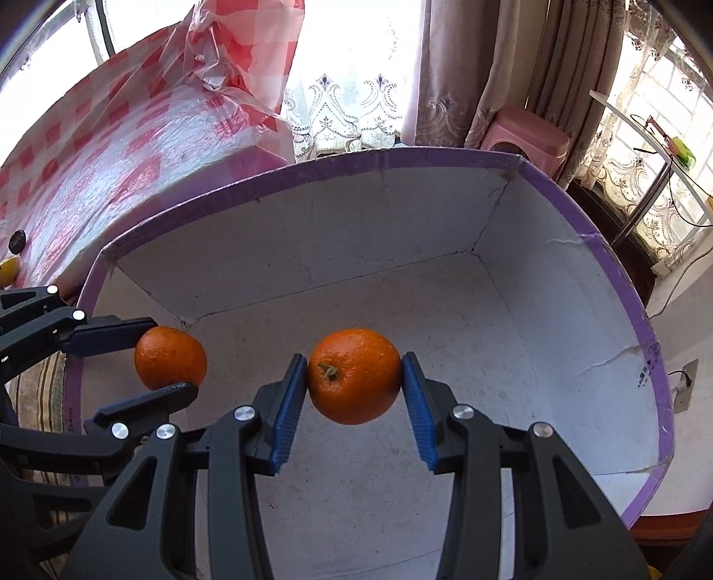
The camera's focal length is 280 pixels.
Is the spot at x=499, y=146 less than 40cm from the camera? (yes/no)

no

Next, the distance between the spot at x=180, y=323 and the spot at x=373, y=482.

20.6cm

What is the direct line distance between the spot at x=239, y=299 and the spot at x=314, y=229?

8.9cm

